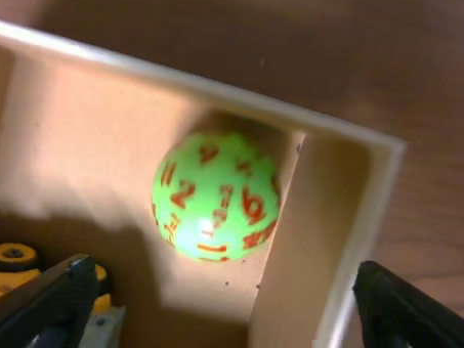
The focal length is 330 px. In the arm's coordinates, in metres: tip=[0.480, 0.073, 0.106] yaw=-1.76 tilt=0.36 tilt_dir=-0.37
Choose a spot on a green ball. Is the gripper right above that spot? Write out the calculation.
Green ball: at (216, 200)
Going straight down, the gripper lands at: (215, 230)
Gap right in the picture ≈ 0.000 m
Gap up in the picture ≈ 0.014 m
Picture right, in the arm's axes = (cos(yaw), sin(yaw)) = (cos(-1.76), sin(-1.76)) = (-0.188, -0.982)
Picture up, in the arm's axes = (-sin(yaw), cos(yaw)) = (0.982, -0.188)
Move = gap right × picture right + gap up × picture up = 0.000 × (-0.188, -0.982) + 0.014 × (0.982, -0.188) = (0.014, -0.003) m
New position = tip + move = (0.480, 0.073) + (0.014, -0.003) = (0.494, 0.070) m
Distance to move = √(0.014² + (-0.003)²) = 0.014 m
Lined up (within 0.02 m)? 0.014 < 0.02, so yes
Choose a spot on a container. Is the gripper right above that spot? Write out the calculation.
Container: at (45, 119)
Going straight down, the gripper lands at: (215, 230)
Gap right in the picture ≈ -0.101 m
Gap up in the picture ≈ 0.053 m
Picture right, in the arm's axes = (cos(yaw), sin(yaw)) = (cos(-1.76), sin(-1.76)) = (-0.188, -0.982)
Picture up, in the arm's axes = (-sin(yaw), cos(yaw)) = (0.982, -0.188)
Move = gap right × picture right + gap up × picture up = -0.101 × (-0.188, -0.982) + 0.053 × (0.982, -0.188) = (0.071, 0.089) m
New position = tip + move = (0.480, 0.073) + (0.071, 0.089) = (0.551, 0.162) m
Distance to move = √(0.071² + 0.089²) = 0.114 m
Lined up (within 0.02 m)? 0.114 ≥ 0.02, so no
